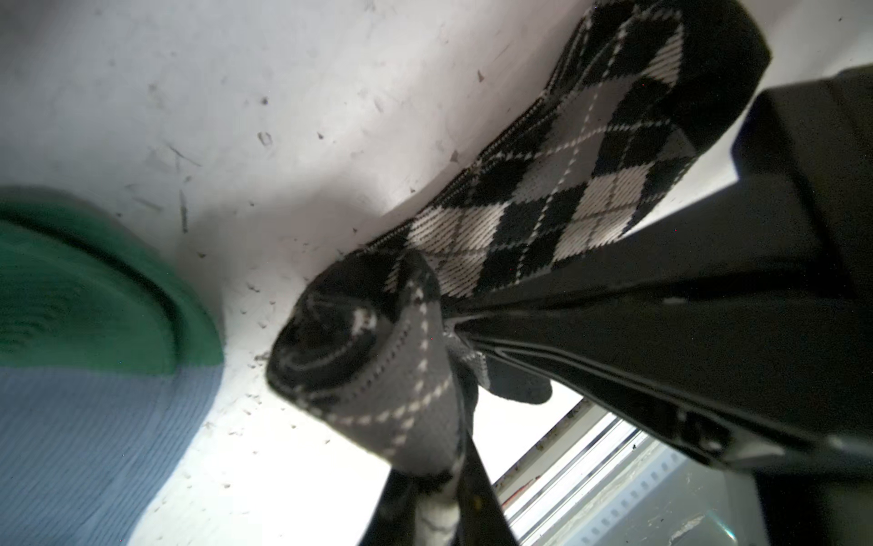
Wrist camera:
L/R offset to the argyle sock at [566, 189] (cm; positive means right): 5.1
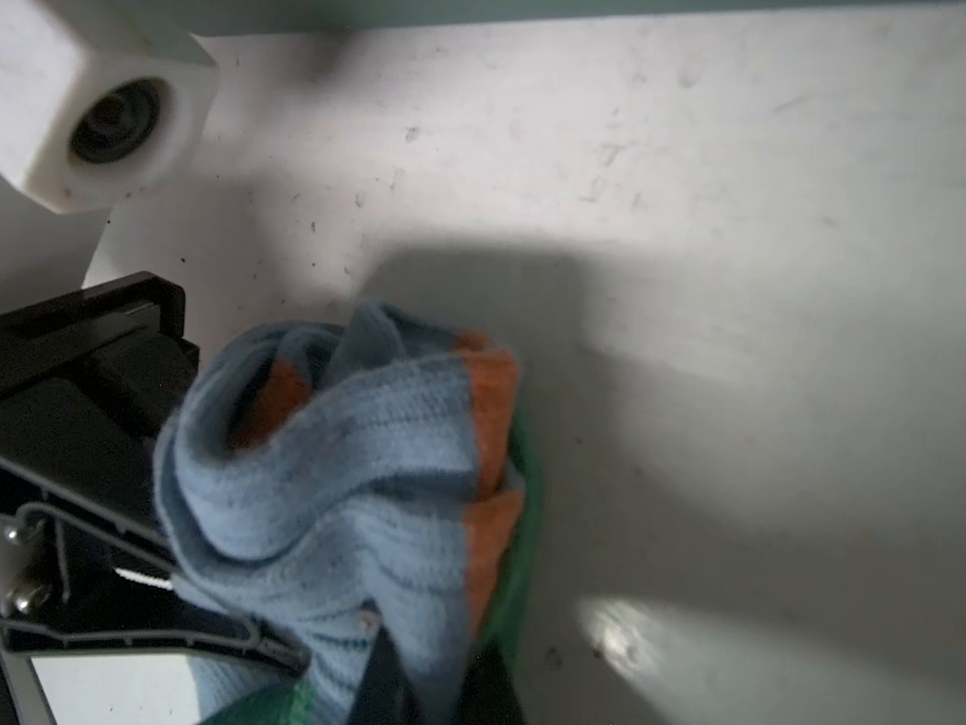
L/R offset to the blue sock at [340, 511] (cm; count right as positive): -1.4
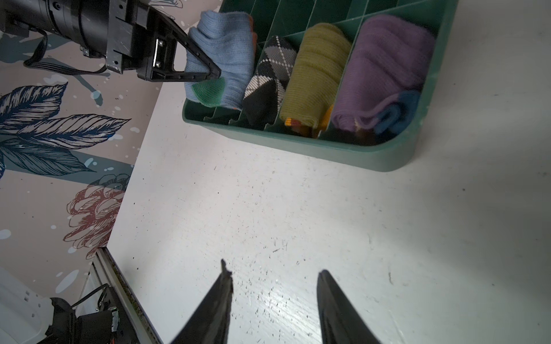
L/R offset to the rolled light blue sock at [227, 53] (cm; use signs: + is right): -5.3
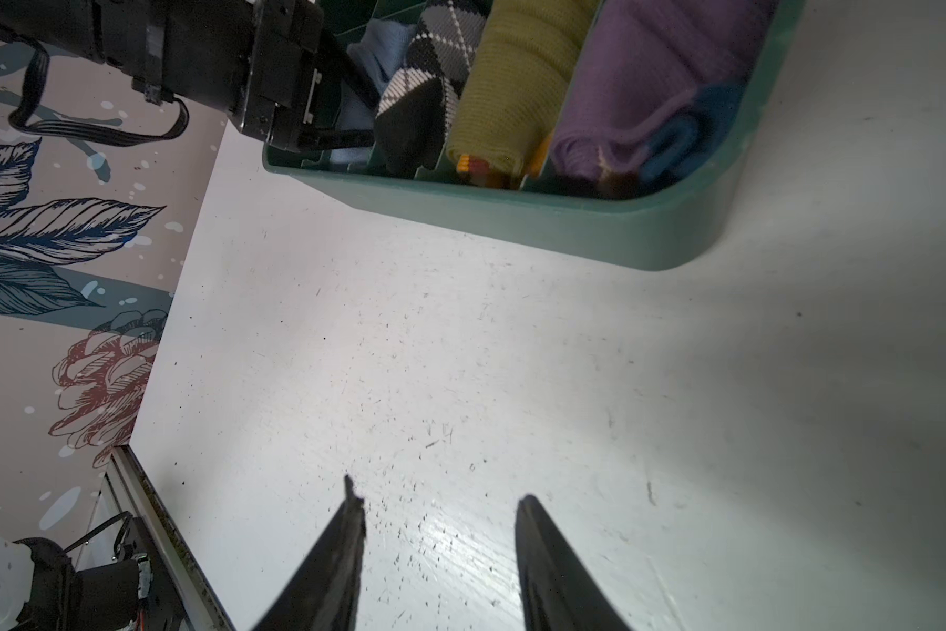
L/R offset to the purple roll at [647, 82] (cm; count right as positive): 7.4
